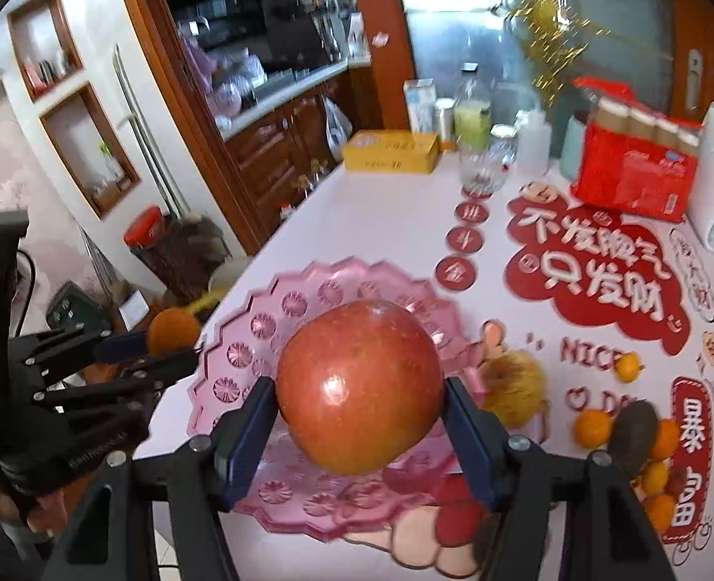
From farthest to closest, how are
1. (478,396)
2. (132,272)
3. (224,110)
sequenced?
(132,272)
(224,110)
(478,396)

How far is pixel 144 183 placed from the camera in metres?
1.127

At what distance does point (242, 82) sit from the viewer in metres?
1.134

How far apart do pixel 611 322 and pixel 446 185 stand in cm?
35.9

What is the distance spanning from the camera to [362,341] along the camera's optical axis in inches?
3.83

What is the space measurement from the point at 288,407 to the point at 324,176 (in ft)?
5.568

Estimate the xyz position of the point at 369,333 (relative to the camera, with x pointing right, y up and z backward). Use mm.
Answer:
(4, -14, -99)

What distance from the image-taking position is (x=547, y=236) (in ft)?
1.286

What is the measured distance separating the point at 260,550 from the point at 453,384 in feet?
0.909

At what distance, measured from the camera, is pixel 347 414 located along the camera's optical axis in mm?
89

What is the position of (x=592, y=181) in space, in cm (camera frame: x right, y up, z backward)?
(39.6, 18.9, -38.2)

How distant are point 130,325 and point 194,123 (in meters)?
0.835

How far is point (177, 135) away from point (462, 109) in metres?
1.056

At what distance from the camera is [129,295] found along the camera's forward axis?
1.168m

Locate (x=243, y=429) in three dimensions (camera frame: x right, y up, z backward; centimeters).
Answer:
(-3.4, -4.1, -7.9)

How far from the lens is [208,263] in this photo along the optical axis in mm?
1390

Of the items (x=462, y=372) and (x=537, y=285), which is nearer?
(x=462, y=372)

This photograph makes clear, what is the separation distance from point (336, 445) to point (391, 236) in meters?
0.390

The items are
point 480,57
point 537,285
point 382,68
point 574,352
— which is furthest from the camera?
point 382,68

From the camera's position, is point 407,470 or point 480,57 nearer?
point 407,470

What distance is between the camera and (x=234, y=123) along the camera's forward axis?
1100 millimetres

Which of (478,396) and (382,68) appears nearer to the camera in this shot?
(478,396)

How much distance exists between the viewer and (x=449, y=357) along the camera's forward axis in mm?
258
